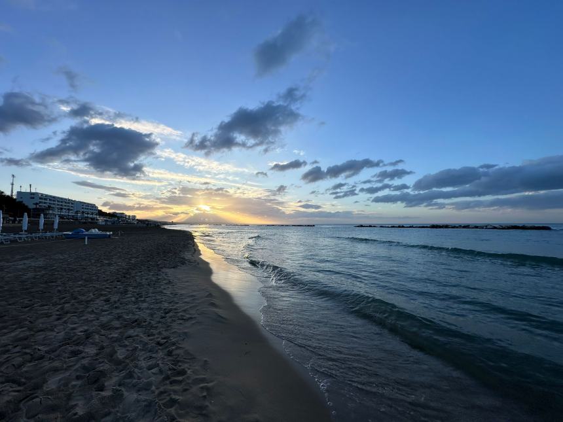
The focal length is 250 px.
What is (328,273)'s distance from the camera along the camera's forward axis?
50.8 ft

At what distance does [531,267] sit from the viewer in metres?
18.0

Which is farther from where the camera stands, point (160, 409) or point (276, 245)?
point (276, 245)

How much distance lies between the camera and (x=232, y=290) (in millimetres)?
11539

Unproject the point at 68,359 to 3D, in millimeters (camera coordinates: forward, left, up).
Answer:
(4539, 3798, -2649)

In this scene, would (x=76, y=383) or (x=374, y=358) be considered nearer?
(x=76, y=383)

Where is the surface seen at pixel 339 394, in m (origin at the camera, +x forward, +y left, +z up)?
(4.42, -1.01, -3.18)

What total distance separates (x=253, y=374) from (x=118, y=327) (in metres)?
3.63

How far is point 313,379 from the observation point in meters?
4.85

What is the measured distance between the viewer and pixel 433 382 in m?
4.92

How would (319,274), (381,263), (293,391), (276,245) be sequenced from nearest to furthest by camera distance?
1. (293,391)
2. (319,274)
3. (381,263)
4. (276,245)

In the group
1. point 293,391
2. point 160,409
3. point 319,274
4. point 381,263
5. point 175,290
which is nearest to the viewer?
point 160,409

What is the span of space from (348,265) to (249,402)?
15.5 m

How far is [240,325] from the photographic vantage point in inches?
287

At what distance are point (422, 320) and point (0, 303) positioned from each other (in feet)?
40.8

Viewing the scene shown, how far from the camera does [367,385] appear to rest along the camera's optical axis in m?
4.73

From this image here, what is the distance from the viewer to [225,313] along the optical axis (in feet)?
26.4

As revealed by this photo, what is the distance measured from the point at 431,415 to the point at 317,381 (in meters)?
1.86

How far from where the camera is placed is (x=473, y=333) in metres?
7.20

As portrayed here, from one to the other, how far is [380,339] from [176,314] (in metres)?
5.79

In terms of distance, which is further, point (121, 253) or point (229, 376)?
point (121, 253)

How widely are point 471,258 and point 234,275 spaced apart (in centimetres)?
2097

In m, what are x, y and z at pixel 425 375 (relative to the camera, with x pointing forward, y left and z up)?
(5.17, -2.93, -3.34)
